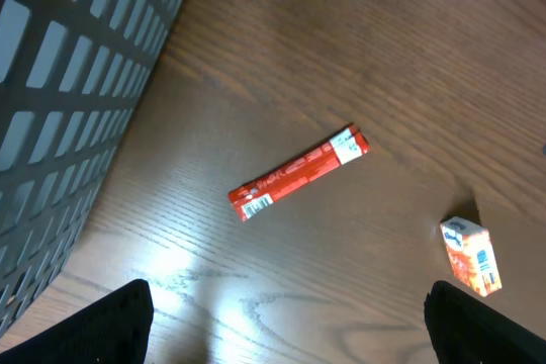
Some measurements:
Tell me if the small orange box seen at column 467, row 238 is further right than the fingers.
yes
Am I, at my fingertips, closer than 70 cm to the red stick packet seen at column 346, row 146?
yes
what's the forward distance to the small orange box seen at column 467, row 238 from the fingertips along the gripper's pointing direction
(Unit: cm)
~20.9 cm
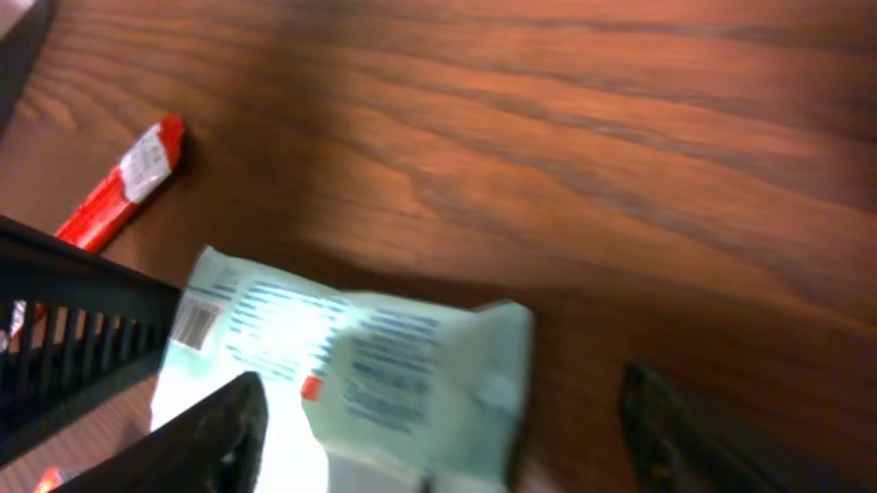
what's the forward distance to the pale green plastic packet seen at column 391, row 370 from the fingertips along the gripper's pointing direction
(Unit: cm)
~0.8 cm
